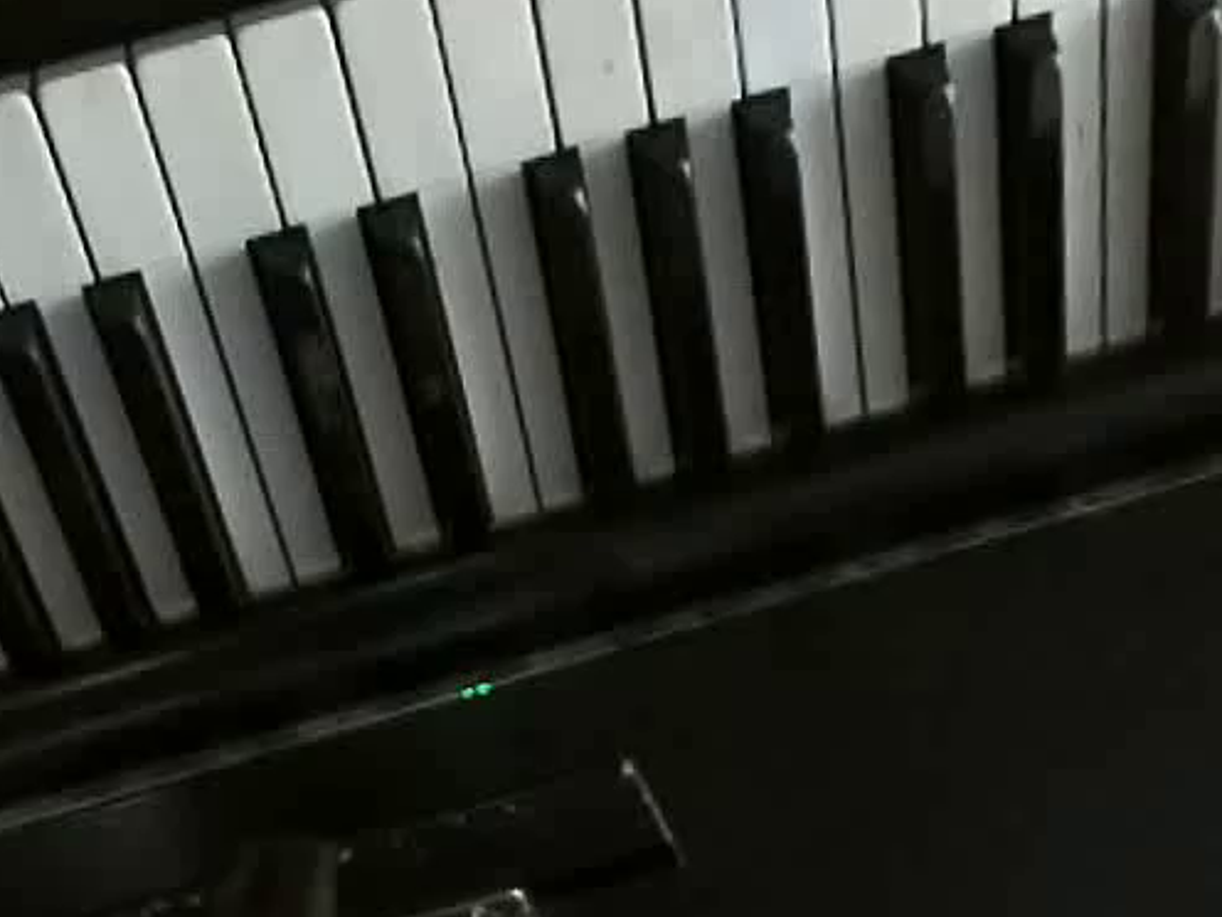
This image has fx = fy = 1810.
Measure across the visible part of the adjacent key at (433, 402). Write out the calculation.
True size ~ 9.8 cm
Endpoints: (387, 200), (467, 546)
Size in pixels = sqrt((467 - 387)**2 + (546 - 200)**2) = 355 px
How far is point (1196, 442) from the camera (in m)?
0.51
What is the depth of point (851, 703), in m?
0.47
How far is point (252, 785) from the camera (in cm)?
47.5
